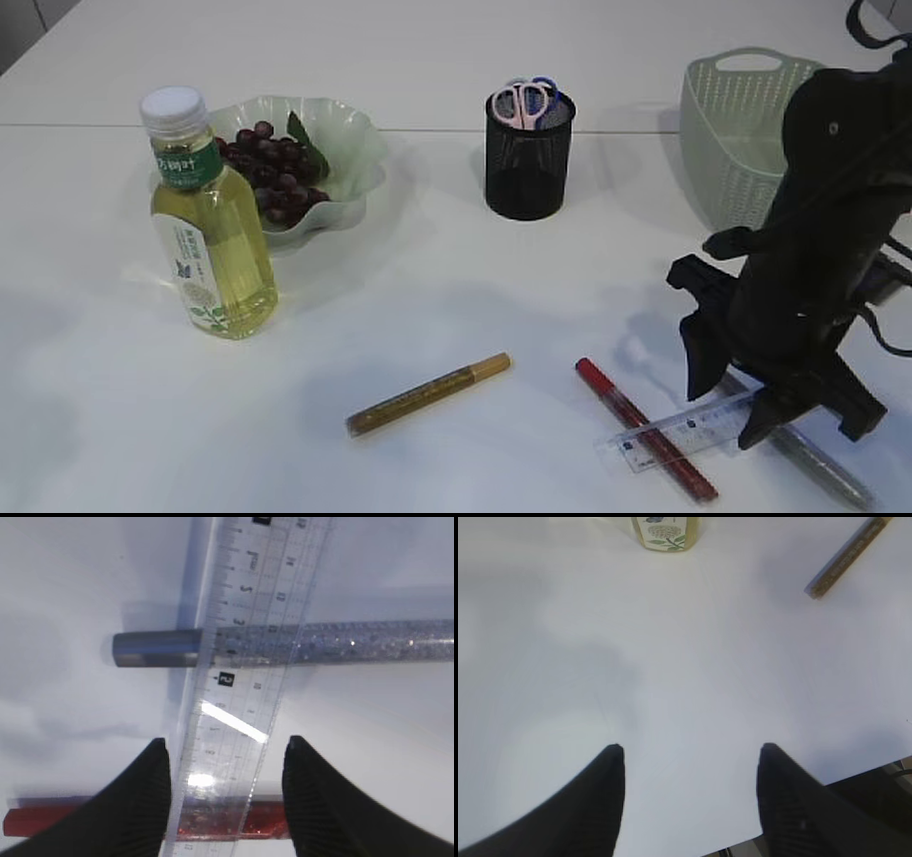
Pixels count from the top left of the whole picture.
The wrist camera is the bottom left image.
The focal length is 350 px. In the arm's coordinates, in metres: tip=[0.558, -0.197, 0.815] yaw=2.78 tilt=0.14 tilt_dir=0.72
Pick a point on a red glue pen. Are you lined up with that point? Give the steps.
Red glue pen: at (29, 821)
Going straight down, the gripper lands at: (225, 740)
Offset right in the image: about -0.084 m
Offset up in the image: about -0.050 m
Image right, in the arm's axes = (cos(yaw), sin(yaw)) = (cos(2.78), sin(2.78)) = (-0.935, 0.354)
Image up, in the arm's axes = (-sin(yaw), cos(yaw)) = (-0.354, -0.935)
Move = offset right * image right + offset up * image up = -0.084 * (-0.935, 0.354) + (-0.050) * (-0.354, -0.935) = (0.096, 0.017) m
New position = tip + move = (0.558, -0.197) + (0.096, 0.017) = (0.654, -0.180) m
Distance to move = sqrt(0.096^2 + 0.017^2) = 0.097 m
Lined up (within 0.02 m)? 0.097 >= 0.02, so no
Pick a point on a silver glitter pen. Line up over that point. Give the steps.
Silver glitter pen: at (354, 641)
Going straight down, the gripper lands at: (225, 740)
Offset right in the image: about 0.041 m
Offset up in the image: about 0.035 m
Image right, in the arm's axes = (cos(yaw), sin(yaw)) = (cos(2.78), sin(2.78)) = (-0.935, 0.354)
Image up, in the arm's axes = (-sin(yaw), cos(yaw)) = (-0.354, -0.935)
Move = offset right * image right + offset up * image up = 0.041 * (-0.935, 0.354) + 0.035 * (-0.354, -0.935) = (-0.051, -0.018) m
New position = tip + move = (0.558, -0.197) + (-0.051, -0.018) = (0.507, -0.215) m
Distance to move = sqrt((-0.051)^2 + (-0.018)^2) = 0.054 m
Lined up already (within 0.02 m)? 0.054 >= 0.02, so no
